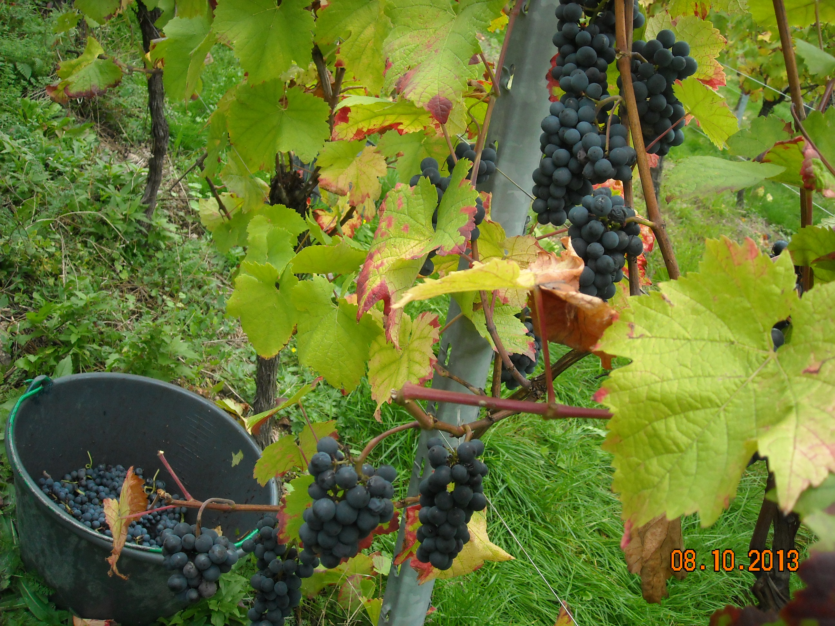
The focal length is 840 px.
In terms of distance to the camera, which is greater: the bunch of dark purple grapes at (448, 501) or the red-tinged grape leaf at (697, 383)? The bunch of dark purple grapes
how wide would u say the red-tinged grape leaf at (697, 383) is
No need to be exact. 134 mm
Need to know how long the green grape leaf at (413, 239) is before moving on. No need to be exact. 131 mm
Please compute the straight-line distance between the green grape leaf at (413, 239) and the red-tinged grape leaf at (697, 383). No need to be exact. 243 mm
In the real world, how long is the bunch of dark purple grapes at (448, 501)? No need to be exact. 95 mm
